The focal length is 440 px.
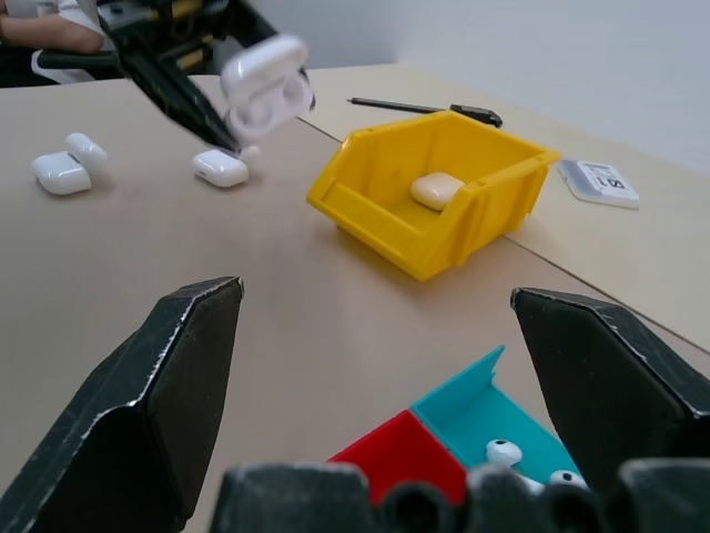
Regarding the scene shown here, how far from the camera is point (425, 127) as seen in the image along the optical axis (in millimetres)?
395

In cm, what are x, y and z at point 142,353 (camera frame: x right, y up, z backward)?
(-3.0, -1.3, -6.3)

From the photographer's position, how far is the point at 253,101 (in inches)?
8.56

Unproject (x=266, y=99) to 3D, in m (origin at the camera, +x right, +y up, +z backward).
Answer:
(-0.041, 0.083, -0.220)

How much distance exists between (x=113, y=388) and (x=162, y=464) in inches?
0.51

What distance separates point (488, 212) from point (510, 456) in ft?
0.58

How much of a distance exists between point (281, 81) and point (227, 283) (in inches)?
6.19

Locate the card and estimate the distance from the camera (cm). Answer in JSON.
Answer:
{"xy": [599, 181], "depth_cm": 50.0}

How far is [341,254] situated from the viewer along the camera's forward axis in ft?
1.11

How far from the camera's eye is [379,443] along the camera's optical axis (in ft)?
0.60

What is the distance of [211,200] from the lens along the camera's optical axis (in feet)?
1.25

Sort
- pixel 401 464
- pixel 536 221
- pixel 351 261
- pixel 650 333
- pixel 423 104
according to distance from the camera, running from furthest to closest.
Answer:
pixel 423 104, pixel 536 221, pixel 351 261, pixel 401 464, pixel 650 333

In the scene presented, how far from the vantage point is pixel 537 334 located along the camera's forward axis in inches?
3.54

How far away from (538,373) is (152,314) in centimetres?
7.5

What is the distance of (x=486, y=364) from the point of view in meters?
0.23

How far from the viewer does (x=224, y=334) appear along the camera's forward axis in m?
0.09

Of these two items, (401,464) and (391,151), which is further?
(391,151)
